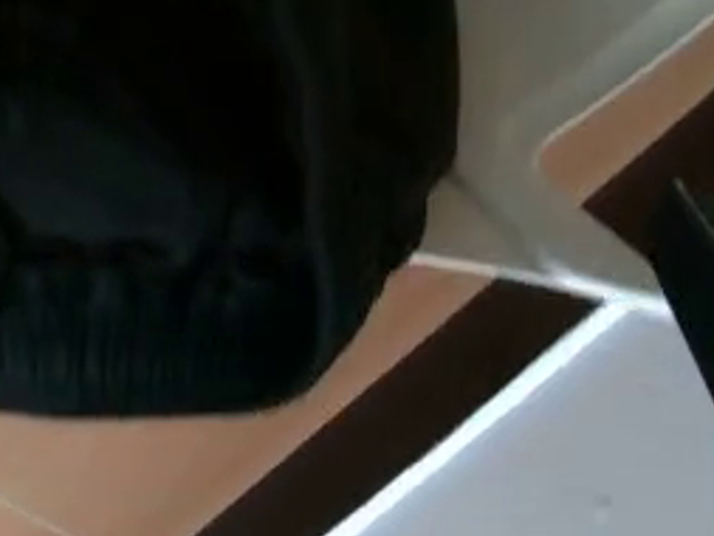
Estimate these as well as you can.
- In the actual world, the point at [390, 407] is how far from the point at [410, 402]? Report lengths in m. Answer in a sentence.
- From the point at [390, 407] to the point at [410, 402] it is 0.018 m.
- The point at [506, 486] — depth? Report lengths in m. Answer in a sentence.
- Judging by eye, the point at [506, 486] is 0.641 m from the camera.
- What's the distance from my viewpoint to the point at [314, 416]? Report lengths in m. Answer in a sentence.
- The range from the camera to the point at [314, 416] is 0.749 m.
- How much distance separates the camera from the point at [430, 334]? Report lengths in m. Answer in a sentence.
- Seen from the camera, the point at [430, 334] lies at a depth of 0.752 m.
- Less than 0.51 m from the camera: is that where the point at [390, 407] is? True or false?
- False
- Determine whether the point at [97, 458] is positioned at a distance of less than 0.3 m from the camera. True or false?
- False
